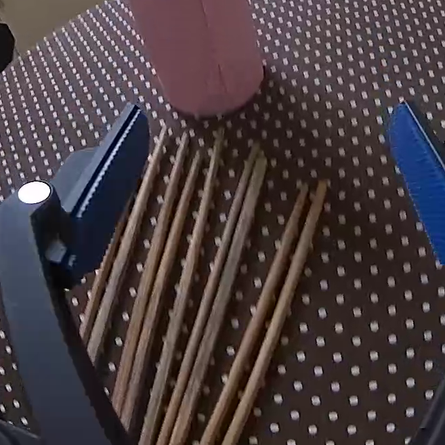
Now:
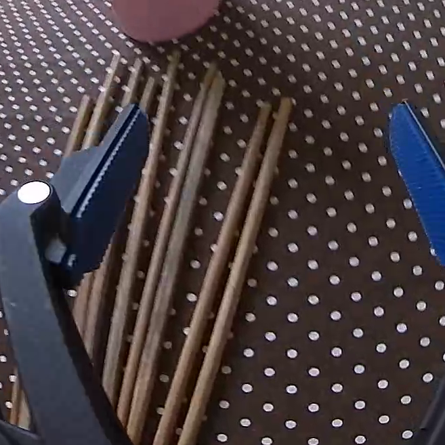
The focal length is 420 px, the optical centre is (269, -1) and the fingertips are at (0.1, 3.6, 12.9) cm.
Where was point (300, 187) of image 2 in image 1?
[332, 261]
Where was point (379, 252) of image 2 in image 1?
[396, 320]
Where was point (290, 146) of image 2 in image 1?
[324, 224]
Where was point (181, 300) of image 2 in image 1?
[221, 353]
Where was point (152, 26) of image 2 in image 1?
[197, 100]
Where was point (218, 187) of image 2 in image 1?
[258, 258]
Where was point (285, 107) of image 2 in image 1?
[321, 189]
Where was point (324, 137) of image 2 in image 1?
[355, 217]
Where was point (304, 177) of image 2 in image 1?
[335, 252]
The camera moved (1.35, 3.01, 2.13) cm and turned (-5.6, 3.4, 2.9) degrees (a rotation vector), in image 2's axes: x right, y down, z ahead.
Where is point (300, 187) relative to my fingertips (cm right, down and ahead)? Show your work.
Match in image 1: (332, 261)
Lens distortion: too large to triangulate
Estimated depth ≈ 18.3 cm
Right of the camera ≈ 1.5 cm
Down from the camera ≈ 8.9 cm
Offset = (right, down, depth) − fingertips = (1.5, 8.9, 18.3) − (0.1, 3.6, 12.9) = (1.4, 5.3, 5.4) cm
Is that point where the fingertips would close? no
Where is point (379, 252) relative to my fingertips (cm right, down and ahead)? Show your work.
Match in image 1: (396, 320)
Lens distortion: too large to triangulate
Estimated depth ≈ 15.0 cm
Right of the camera ≈ 4.7 cm
Down from the camera ≈ 10.8 cm
Offset = (right, down, depth) − fingertips = (4.7, 10.8, 15.0) − (0.1, 3.6, 12.9) = (4.6, 7.2, 2.1) cm
Is that point where the fingertips would close? no
